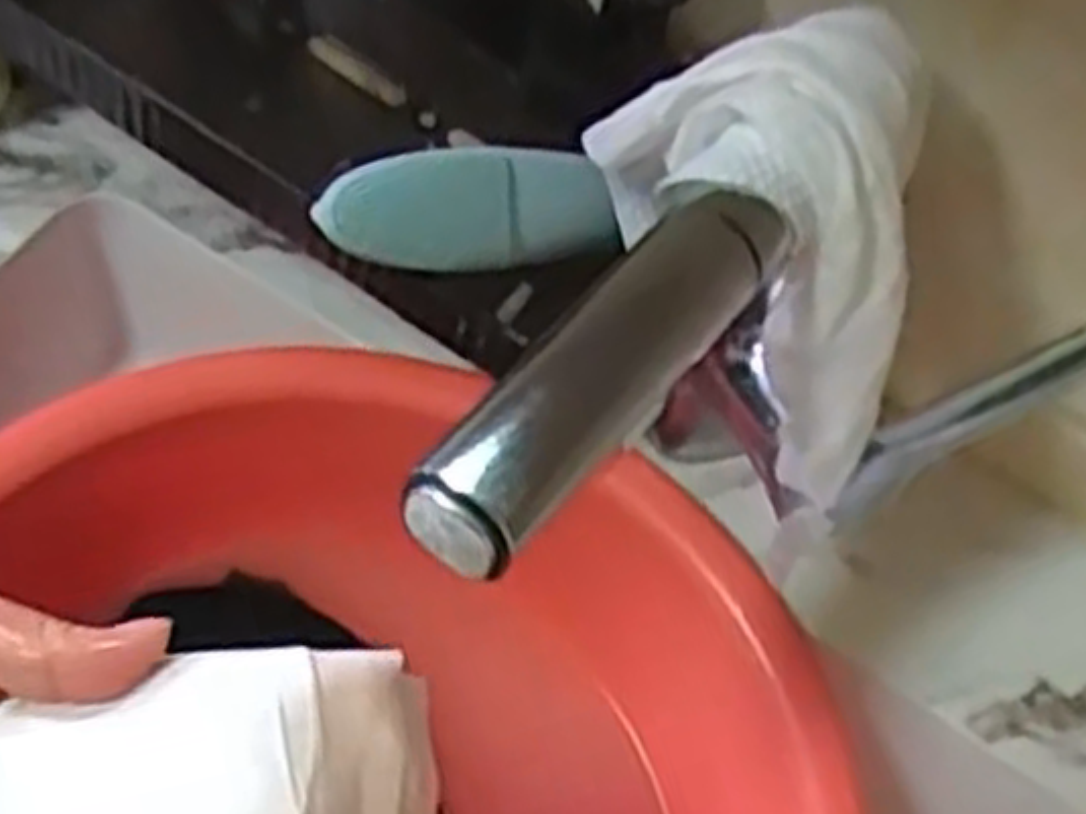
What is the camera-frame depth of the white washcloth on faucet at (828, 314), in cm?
41.8
